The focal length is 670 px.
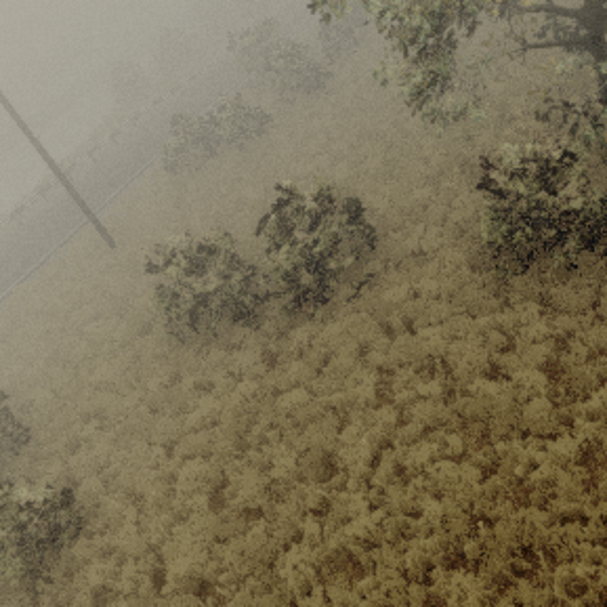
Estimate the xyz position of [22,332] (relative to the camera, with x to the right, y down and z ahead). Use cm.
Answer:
(-990, 84, 2495)

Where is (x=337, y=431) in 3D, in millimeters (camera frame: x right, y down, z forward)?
(685, 2341, 13212)

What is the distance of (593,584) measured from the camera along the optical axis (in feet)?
28.3

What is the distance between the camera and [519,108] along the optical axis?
17911 mm

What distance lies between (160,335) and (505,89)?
41.2 feet

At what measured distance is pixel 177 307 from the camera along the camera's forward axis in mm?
17152

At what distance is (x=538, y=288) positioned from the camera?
41.3 feet

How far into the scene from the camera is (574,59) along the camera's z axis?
56.1ft

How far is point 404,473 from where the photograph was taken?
11.6m

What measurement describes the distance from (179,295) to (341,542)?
7969 mm

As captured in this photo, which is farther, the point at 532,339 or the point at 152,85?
the point at 152,85

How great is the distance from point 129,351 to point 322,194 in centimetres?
792

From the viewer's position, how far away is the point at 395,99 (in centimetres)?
2396

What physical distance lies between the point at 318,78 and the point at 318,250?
16.8 meters

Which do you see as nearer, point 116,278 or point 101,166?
point 116,278

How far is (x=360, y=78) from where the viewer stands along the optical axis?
28346 mm

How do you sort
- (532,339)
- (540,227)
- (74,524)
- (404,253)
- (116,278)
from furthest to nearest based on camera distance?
1. (116,278)
2. (404,253)
3. (74,524)
4. (540,227)
5. (532,339)

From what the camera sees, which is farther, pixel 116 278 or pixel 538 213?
pixel 116 278

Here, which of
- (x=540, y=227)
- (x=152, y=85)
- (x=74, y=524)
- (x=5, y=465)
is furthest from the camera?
(x=152, y=85)

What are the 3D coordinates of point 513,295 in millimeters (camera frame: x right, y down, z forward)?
(4068, -224, 12768)
